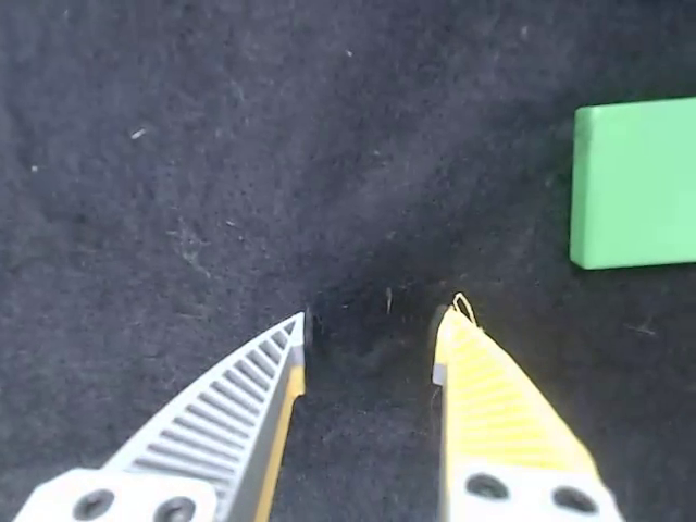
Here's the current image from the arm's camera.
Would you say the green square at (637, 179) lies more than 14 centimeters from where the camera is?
No.
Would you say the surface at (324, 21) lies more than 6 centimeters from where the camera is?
Yes.
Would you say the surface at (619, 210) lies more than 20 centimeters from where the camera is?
No.
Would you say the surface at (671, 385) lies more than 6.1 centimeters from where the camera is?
Yes.
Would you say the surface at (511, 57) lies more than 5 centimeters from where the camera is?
Yes.
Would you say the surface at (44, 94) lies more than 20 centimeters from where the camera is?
No.
